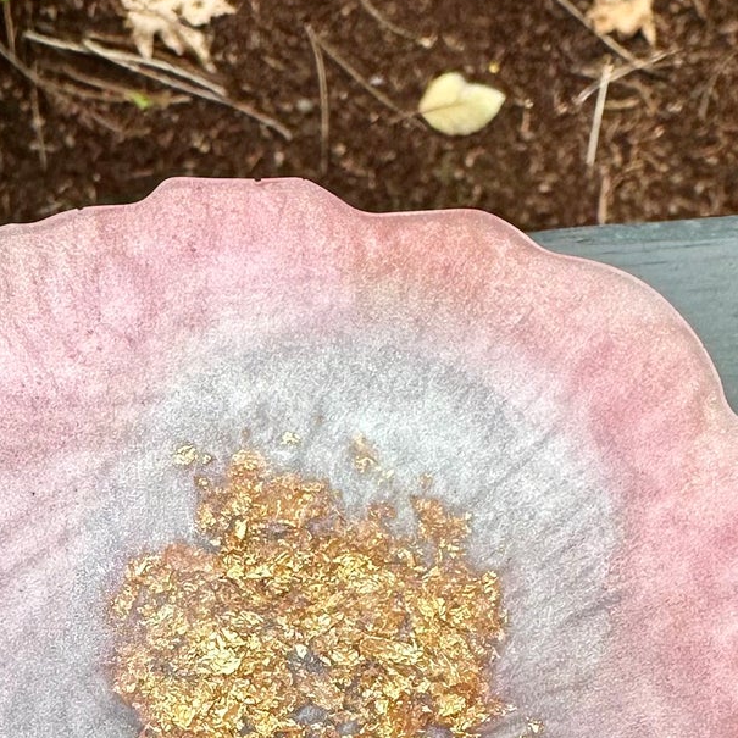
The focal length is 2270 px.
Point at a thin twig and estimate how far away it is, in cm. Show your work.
Position in the image: (164, 70)
Edge pixels: (25, 29), (292, 129)
Size in pixels = sqrt((292 - 25)^2 + (129 - 29)^2) = 285 px
Actual size ≈ 5.2 cm
Depth = focal length * actual size / size in pixels = 2270 * 5.2 / 285 = 41.4 cm
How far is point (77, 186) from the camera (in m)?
0.409
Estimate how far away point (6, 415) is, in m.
0.258
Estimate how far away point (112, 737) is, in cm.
24.9
